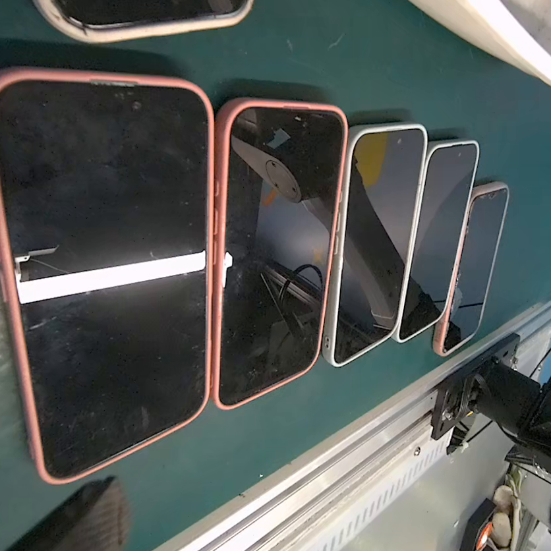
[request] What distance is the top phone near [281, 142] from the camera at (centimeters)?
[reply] 20.5 cm
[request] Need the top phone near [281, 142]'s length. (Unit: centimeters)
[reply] 15.0 cm
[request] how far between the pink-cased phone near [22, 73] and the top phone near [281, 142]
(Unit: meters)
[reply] 0.100 m
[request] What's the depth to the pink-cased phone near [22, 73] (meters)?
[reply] 0.129 m
